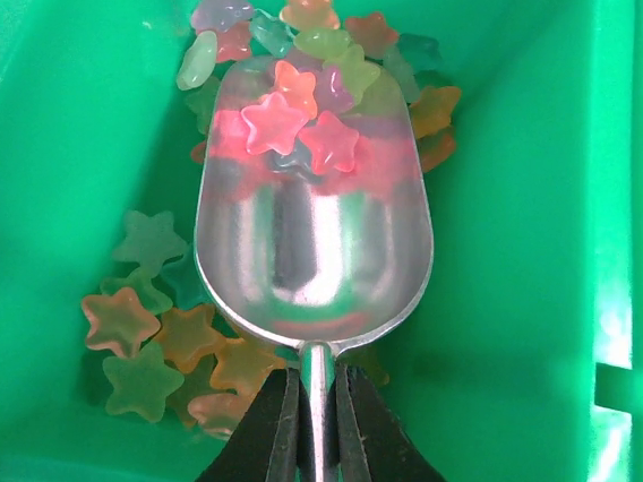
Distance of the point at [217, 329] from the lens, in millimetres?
Approx. 139 mm
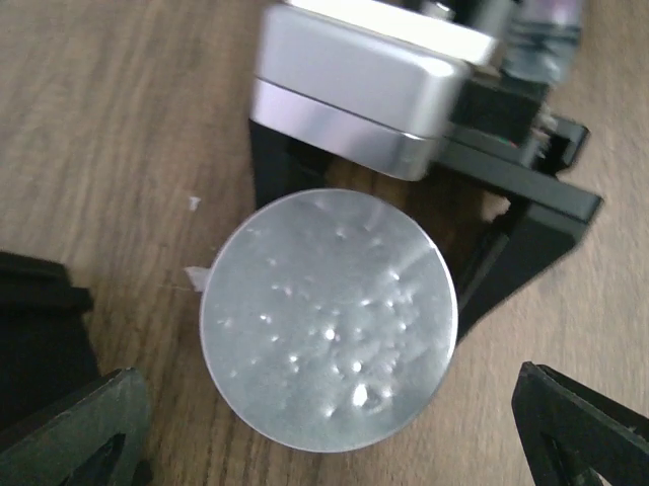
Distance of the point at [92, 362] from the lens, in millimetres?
Approx. 196 mm
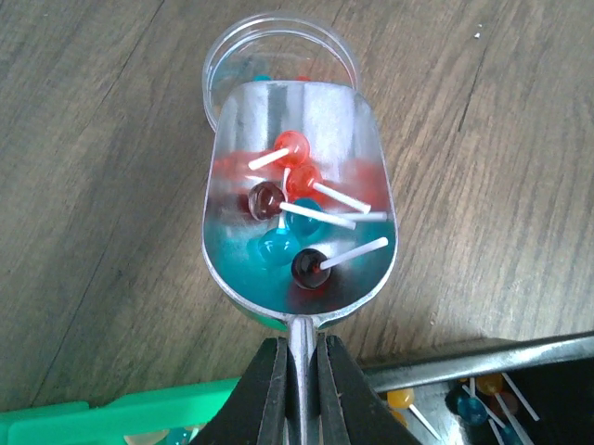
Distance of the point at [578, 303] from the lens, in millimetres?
Approx. 233 mm
